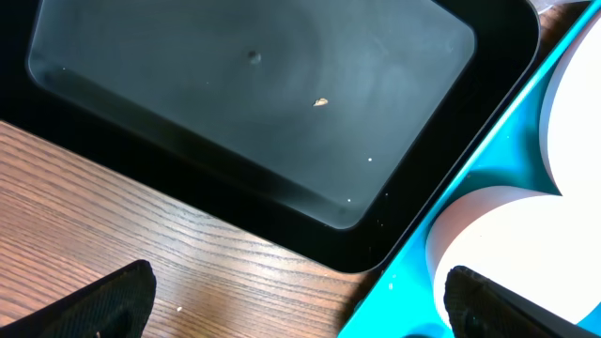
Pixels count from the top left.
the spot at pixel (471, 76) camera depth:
0.195 m.
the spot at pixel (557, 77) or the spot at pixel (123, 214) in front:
The spot at pixel (557, 77).
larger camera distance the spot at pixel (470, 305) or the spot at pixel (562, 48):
The spot at pixel (562, 48).
